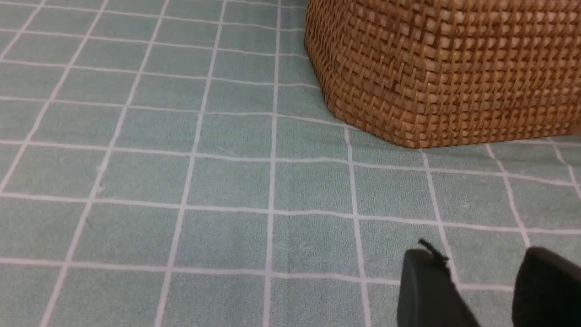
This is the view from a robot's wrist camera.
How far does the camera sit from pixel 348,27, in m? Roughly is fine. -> Around 0.30 metres.
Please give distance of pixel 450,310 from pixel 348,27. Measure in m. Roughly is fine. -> Around 0.24 metres.
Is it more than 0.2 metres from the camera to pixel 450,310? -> No.
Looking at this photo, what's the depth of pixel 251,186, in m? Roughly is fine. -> Around 0.29 metres.
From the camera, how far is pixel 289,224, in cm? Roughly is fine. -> Around 27 centimetres.
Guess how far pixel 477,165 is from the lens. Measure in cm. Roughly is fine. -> Around 32 centimetres.
